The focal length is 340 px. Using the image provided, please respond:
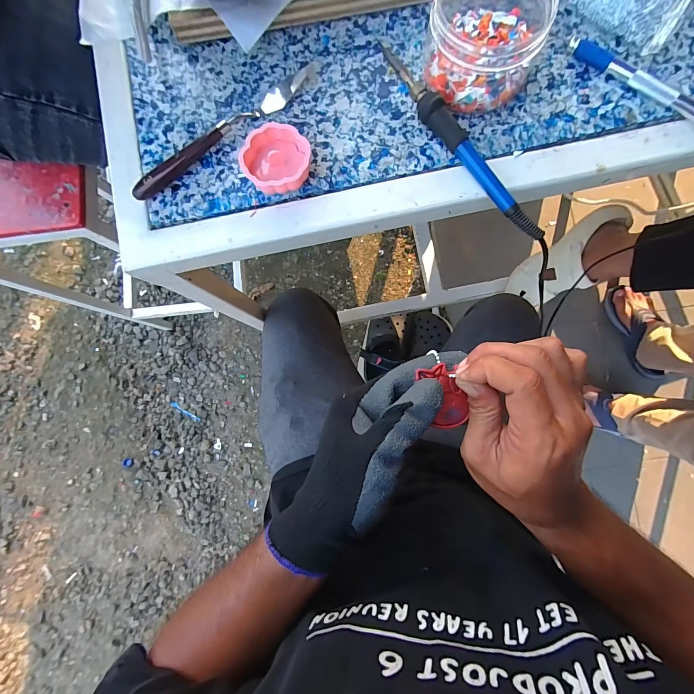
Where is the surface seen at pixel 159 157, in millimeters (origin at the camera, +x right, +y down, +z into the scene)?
(-171, -172, 306)

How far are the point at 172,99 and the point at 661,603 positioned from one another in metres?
0.558

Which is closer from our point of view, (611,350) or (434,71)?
(434,71)

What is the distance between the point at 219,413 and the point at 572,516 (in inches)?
41.04

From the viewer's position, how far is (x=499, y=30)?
283 mm

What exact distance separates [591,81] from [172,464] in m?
1.259

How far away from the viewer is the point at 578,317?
3.334ft

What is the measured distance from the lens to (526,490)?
208 millimetres

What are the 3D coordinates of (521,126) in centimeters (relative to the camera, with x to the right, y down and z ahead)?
(15.1, -19.0, 29.1)

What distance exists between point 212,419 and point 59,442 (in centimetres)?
51.1

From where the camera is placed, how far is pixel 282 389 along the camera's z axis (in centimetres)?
51.3

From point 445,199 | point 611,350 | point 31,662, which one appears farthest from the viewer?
point 31,662

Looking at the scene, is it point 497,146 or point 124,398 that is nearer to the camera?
point 497,146

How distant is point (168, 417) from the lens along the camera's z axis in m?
1.102

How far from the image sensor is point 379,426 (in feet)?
0.730

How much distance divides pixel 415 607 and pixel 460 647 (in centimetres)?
3.6

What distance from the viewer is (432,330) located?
97.3cm

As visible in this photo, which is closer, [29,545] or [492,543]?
[492,543]

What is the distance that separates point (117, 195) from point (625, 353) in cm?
119.0

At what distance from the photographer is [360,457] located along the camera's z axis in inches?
8.72

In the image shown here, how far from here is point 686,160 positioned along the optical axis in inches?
11.37

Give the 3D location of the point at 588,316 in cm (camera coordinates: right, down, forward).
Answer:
(71.8, -9.1, 100.0)

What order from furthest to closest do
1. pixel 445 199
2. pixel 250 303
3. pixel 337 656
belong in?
pixel 250 303, pixel 445 199, pixel 337 656
